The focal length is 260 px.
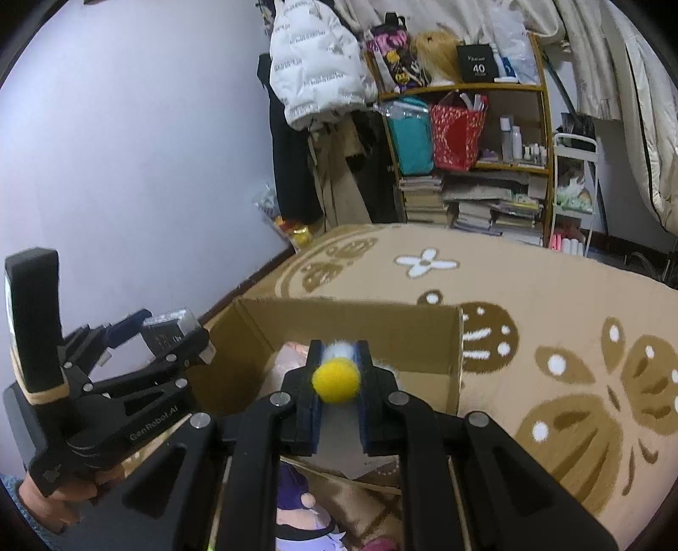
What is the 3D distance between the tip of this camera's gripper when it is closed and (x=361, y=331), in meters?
0.123

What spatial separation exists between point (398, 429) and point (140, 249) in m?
1.164

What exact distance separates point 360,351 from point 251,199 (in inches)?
48.50

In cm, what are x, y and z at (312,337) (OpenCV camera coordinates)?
(-3.0, 6.3, 28.8)

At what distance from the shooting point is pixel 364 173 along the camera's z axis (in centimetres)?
111.2

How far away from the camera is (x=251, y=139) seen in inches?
42.66

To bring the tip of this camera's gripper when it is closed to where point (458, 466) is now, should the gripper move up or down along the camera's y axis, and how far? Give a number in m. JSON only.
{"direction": "down", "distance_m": 0.018}

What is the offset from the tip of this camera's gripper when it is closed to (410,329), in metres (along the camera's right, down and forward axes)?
(0.063, 0.007, 0.096)

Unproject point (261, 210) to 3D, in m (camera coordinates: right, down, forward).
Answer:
(-0.386, -0.355, 1.233)

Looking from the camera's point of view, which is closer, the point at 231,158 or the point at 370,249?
the point at 370,249

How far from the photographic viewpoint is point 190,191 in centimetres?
95.6

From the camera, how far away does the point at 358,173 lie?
1105 millimetres

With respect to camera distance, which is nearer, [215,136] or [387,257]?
[387,257]

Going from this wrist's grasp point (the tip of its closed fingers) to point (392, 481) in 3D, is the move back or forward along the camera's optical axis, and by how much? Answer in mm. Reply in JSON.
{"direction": "forward", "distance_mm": 26}

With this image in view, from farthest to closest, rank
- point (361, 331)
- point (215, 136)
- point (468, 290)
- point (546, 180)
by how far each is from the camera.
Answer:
1. point (215, 136)
2. point (546, 180)
3. point (468, 290)
4. point (361, 331)

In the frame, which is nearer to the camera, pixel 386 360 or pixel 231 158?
pixel 386 360

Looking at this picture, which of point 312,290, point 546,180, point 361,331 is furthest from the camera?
point 546,180

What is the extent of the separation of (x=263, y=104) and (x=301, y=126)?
500mm

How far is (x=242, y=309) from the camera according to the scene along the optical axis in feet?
0.949

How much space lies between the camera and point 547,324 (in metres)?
0.252

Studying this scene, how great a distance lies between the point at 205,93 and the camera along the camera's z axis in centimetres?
84.6

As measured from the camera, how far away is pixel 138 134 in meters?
0.702

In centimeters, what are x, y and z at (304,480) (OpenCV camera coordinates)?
(-2.7, 15.8, 16.3)

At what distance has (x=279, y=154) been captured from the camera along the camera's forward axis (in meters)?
1.010

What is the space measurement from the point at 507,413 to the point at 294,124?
933mm

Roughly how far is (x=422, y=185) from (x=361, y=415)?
1076 millimetres

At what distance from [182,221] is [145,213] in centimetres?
18.1
